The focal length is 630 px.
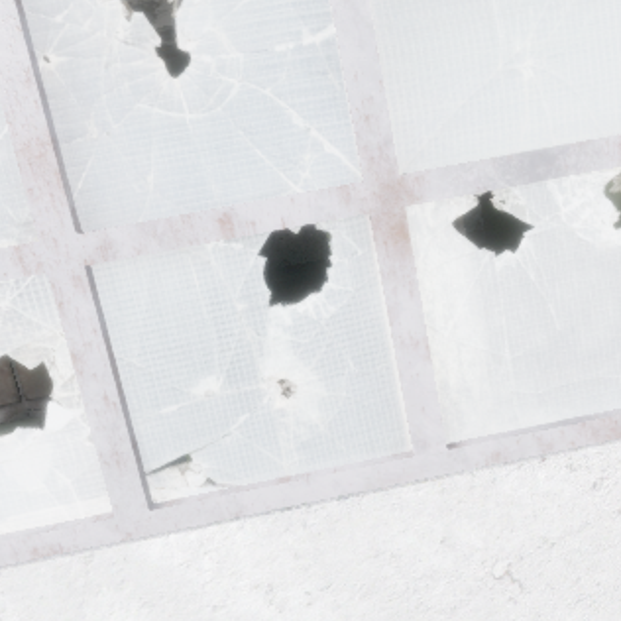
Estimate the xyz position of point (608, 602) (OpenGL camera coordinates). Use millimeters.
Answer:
(1360, -1315, -2802)

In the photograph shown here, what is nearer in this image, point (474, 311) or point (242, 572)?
point (242, 572)

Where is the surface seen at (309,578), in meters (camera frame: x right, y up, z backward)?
(0.02, -1.15, -2.83)

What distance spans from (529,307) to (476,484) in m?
11.8

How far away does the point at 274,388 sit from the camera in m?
12.7

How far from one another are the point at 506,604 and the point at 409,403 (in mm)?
1034

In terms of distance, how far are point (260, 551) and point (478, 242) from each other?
17.3 metres

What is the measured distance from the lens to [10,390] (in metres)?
9.71

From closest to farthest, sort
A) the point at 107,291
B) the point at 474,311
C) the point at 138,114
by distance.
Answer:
the point at 474,311 < the point at 107,291 < the point at 138,114

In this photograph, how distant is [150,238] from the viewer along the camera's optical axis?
2563 mm

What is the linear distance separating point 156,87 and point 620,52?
11.5 m

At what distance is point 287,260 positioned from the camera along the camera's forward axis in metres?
20.9

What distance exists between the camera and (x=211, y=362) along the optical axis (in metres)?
10.5

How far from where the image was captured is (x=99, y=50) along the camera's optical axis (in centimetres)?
1198

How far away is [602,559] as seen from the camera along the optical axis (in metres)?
2.76

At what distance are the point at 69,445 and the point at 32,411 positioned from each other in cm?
72

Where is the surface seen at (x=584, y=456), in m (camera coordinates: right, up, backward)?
(1.20, -0.63, -2.65)

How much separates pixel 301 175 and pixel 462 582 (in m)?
18.3

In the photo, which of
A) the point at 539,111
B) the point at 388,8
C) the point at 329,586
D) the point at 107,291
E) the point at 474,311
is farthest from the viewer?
the point at 539,111

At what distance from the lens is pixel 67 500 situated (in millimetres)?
9841

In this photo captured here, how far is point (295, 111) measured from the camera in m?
19.8

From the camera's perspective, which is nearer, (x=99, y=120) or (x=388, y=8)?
(x=388, y=8)

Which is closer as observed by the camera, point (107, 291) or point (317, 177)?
point (107, 291)
